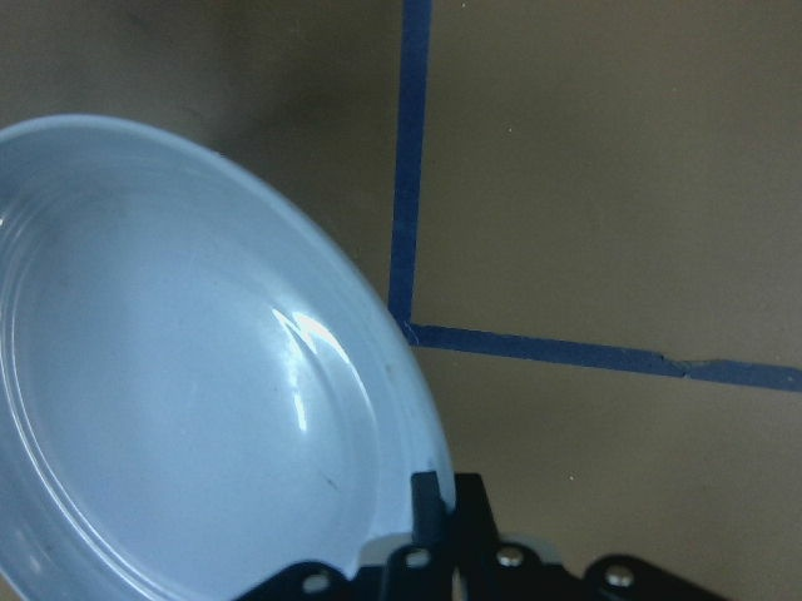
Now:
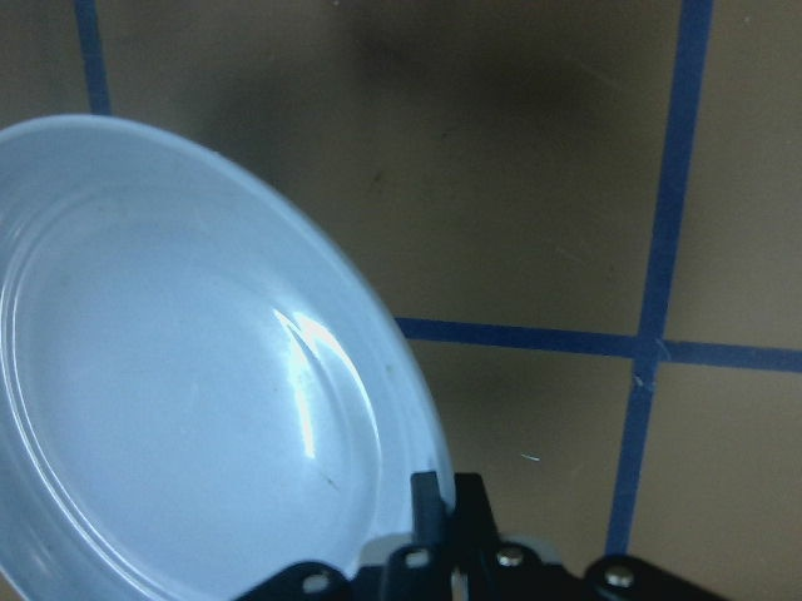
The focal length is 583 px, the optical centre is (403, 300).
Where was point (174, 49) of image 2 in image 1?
out of view
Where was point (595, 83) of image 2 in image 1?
[331, 63]
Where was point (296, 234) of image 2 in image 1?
moved
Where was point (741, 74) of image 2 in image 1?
[462, 61]
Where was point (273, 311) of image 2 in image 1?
moved
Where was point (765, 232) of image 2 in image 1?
[495, 218]
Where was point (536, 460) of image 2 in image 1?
hidden
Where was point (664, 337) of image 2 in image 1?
[410, 320]
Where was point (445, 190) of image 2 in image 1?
hidden
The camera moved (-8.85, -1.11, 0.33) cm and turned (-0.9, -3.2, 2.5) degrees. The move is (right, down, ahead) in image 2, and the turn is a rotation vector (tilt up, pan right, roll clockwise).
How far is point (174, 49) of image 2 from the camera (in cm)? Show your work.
Match in image 1: out of view, so can't triangulate
Estimated depth ≈ 24.0 cm
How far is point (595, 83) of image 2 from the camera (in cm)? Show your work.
Match in image 1: (331, 63)
Lens distortion: small
Without the rotation = (331, 63) rotated by (0.9, 3.2, -2.5) degrees = (353, 56)
Disparity in x = 353 - 595 = -242 px
Pixels from centre = 353 - 403 = -50 px
Depth = (focal length × move right - pixels from centre × move ahead) / disparity = (583 × (-8.85) - (-50) × 0.33) / (-242) = (-5159.55 - (-16.5)) / (-242) = -5143.05 / (-242) = 21.3 cm
